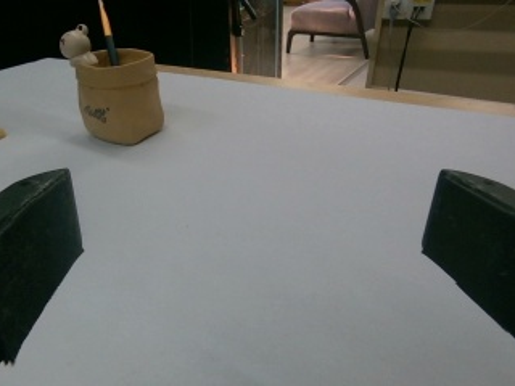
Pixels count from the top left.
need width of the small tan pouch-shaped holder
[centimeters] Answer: roughly 7.7 centimetres
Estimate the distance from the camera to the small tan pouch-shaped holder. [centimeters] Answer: roughly 31.4 centimetres
